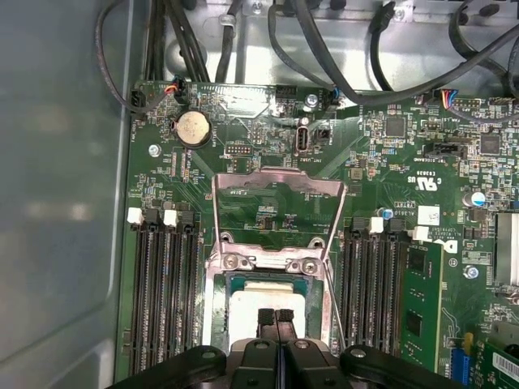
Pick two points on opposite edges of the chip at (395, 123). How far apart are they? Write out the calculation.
Real size ≈ 1.2 cm
Endpoints: (395, 136), (396, 116)
Apparent size = √((396 − 395)² + (136 − 116)²) = 20 px
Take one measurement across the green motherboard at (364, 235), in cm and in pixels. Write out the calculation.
Real size ≈ 22.3 cm
Endpoints: (125, 231), (495, 238)
Apparent size = √((495 − 125)² + (238 − 231)²) = 370 px
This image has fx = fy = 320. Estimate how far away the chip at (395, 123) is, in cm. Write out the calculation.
Distance = focal length × real size ÷ apparent size = 320 × 1.2 ÷ 20 = 19.2 cm
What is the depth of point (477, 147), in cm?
19.4
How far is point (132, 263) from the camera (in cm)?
19.4
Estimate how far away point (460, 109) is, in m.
0.195
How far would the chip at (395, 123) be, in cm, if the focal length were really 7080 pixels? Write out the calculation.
Distance = focal length × real size ÷ apparent size = 7080 × 1.2 ÷ 20 = 424.8 cm
